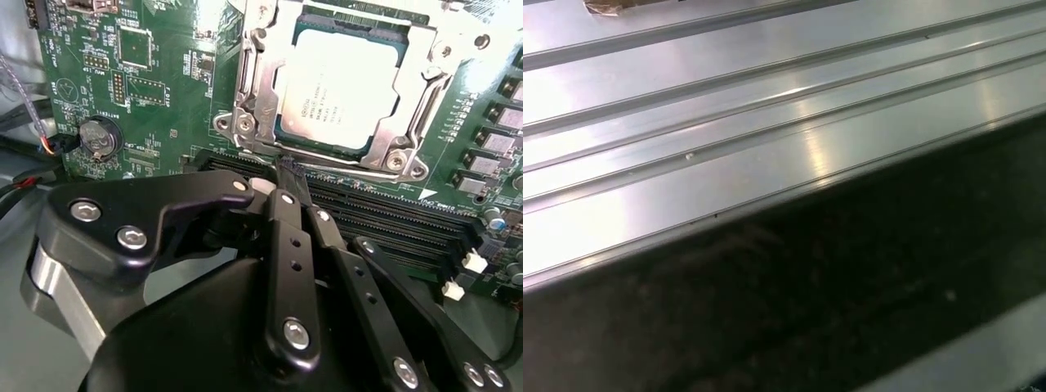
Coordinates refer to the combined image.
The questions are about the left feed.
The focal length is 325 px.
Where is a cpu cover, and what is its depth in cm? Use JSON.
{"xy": [419, 85], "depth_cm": 12.4}
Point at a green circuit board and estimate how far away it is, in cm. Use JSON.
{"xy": [180, 90], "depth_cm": 15.3}
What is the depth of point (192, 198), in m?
0.097
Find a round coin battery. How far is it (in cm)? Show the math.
Pixel: (98, 138)
Edges: (82, 122), (118, 151)
Span in pixels = sqrt((118 - 82)^2 + (151 - 122)^2) = 46 px
Actual span: about 2.3 cm
Depth = focal length * actual span / span in pixels = 325 * 2.3 / 46 = 16.2 cm
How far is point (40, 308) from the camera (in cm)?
7.7
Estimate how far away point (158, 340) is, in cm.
6.1
